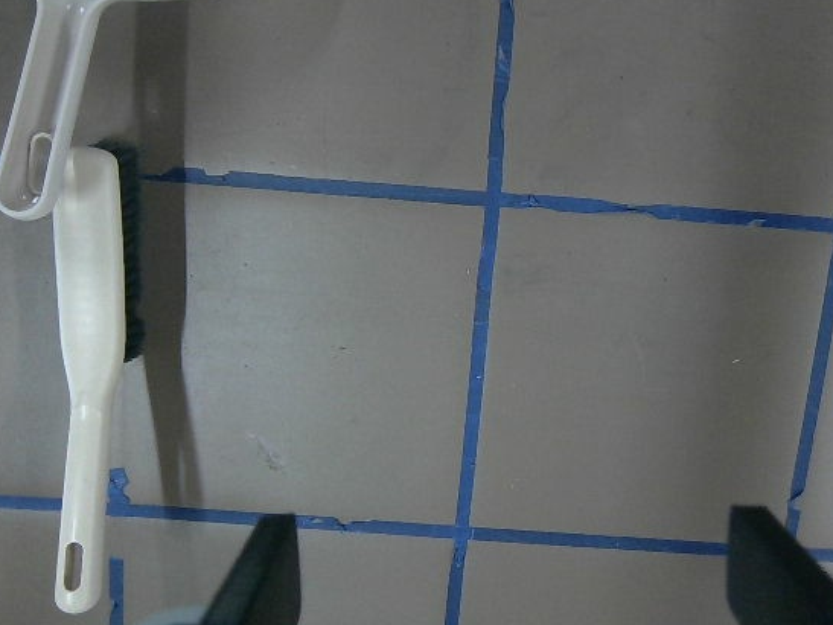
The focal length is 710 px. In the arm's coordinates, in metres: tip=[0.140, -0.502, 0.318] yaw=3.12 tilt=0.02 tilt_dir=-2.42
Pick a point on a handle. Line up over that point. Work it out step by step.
Handle: pixel (28, 183)
Where the gripper would land: (466, 310)
Offset right in the picture ≈ -0.238 m
Offset up in the picture ≈ 0.090 m
Picture right, in the arm's axes = (cos(yaw), sin(yaw)) = (cos(3.12), sin(3.12)) = (-1.000, 0.022)
Picture up, in the arm's axes = (-sin(yaw), cos(yaw)) = (-0.022, -1.000)
Move = offset right * picture right + offset up * picture up = -0.238 * (-1.000, 0.022) + 0.090 * (-0.022, -1.000) = (0.236, -0.095) m
New position = tip + move = (0.140, -0.502) + (0.236, -0.095) = (0.376, -0.597) m
Distance to move = sqrt(0.236^2 + (-0.095)^2) = 0.254 m
Lined up to begin with (within 0.02 m)? 0.254 >= 0.02, so no
